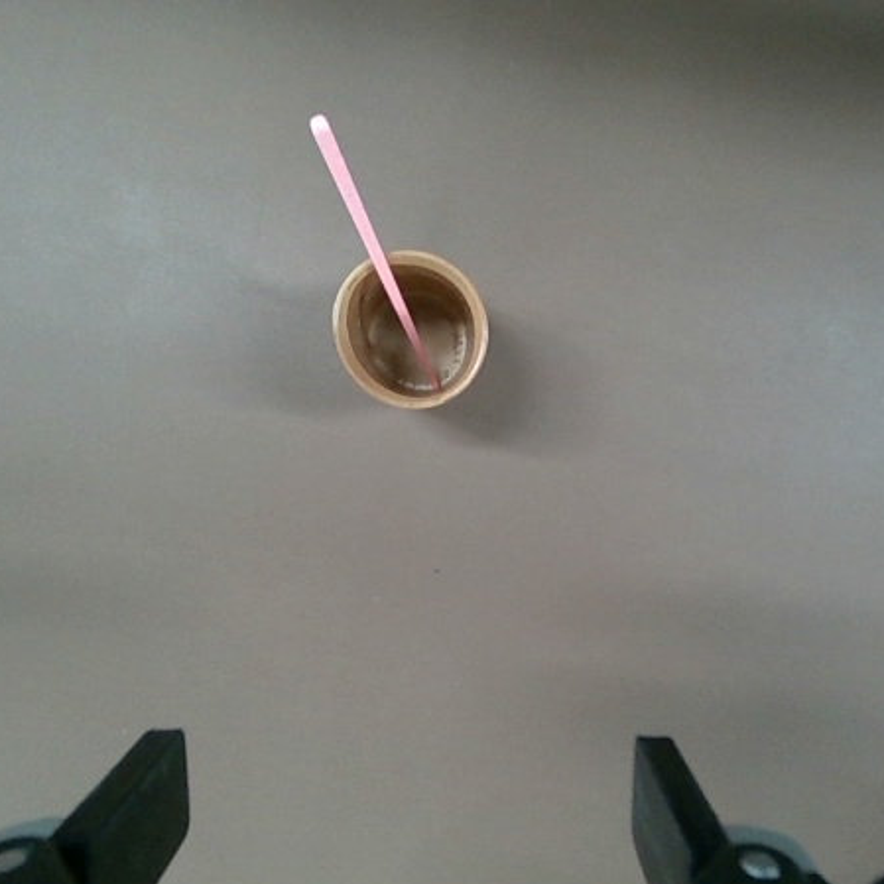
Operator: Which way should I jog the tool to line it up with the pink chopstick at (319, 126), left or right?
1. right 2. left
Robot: 2
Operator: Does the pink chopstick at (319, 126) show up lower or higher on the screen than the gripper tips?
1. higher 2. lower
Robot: 1
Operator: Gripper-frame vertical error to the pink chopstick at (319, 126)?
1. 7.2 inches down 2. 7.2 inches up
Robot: 2
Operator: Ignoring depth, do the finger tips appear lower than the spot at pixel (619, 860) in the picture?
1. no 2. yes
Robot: 1
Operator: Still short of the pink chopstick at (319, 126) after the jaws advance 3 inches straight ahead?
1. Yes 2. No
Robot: 1
